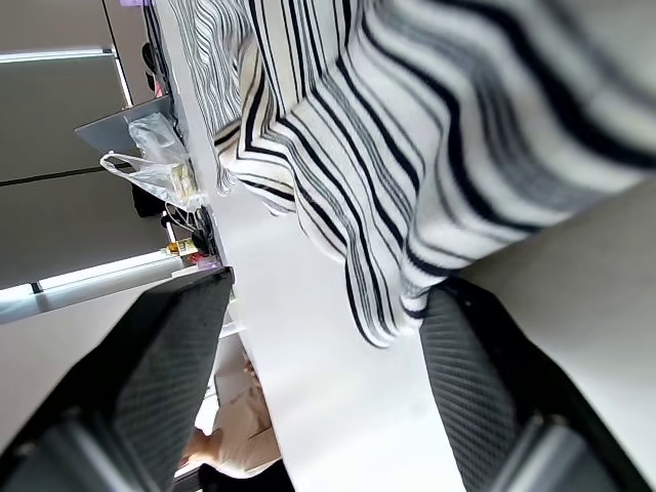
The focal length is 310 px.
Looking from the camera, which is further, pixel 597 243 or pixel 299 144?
pixel 299 144

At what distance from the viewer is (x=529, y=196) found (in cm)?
6.0

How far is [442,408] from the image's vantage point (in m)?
0.08

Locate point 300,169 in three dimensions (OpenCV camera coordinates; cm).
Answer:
(-1.1, -3.7, 12.2)

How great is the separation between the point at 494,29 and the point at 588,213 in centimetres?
4.1

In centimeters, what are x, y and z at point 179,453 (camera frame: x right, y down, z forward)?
(-3.4, 4.4, 7.1)

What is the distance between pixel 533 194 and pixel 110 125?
1.03 meters

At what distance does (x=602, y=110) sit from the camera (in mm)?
51

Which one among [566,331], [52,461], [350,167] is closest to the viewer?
[52,461]

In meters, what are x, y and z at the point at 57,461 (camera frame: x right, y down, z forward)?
(-0.042, 0.031, 0.047)

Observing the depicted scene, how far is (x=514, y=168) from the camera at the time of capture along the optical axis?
6.0cm

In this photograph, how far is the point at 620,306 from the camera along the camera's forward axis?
6.3cm

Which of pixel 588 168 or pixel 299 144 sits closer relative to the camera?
pixel 588 168

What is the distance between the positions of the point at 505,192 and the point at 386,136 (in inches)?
1.32

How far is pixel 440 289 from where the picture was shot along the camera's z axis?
2.89 inches

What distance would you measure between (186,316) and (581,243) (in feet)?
0.29

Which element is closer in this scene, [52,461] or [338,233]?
[52,461]

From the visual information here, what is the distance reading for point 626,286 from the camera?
0.06 metres

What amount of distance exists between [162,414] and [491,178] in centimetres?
8.2

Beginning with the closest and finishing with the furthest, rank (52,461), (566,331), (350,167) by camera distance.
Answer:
(52,461), (566,331), (350,167)

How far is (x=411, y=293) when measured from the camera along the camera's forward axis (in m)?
0.08

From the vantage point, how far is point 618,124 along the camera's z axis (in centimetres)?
5.0
